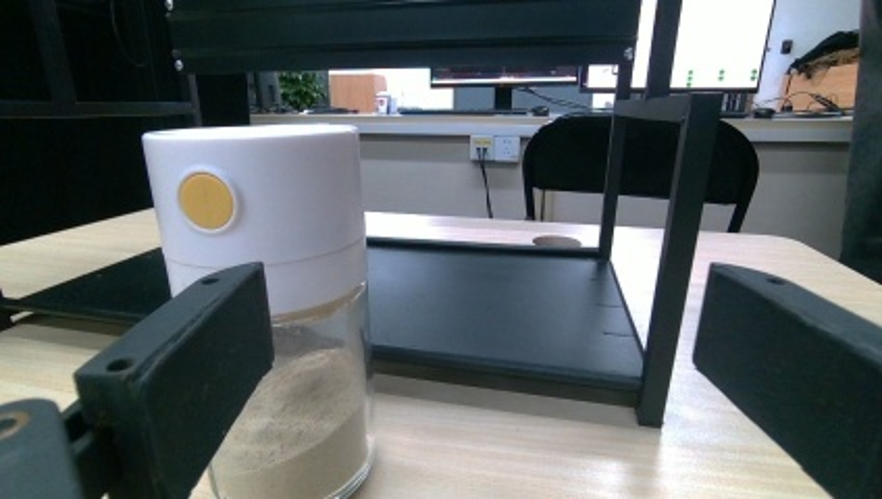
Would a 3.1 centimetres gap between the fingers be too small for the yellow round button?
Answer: No.
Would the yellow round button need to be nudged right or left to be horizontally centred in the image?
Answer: right
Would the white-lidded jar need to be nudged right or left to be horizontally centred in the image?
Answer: right
